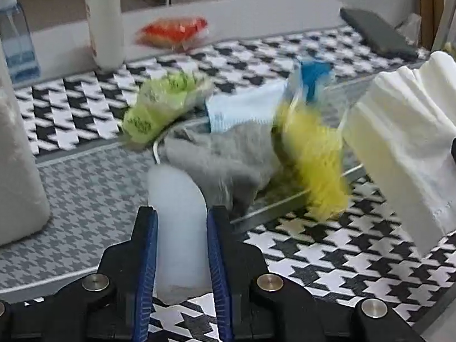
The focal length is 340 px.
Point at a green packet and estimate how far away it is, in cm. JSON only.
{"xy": [162, 103], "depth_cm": 26.4}
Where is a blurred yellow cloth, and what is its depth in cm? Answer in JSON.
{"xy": [312, 152], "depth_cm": 20.4}
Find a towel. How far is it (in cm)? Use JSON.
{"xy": [413, 142], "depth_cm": 16.7}
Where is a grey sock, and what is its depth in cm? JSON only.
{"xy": [222, 159], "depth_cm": 22.3}
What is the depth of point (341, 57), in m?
0.41
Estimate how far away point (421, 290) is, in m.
0.17
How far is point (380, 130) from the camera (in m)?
0.18
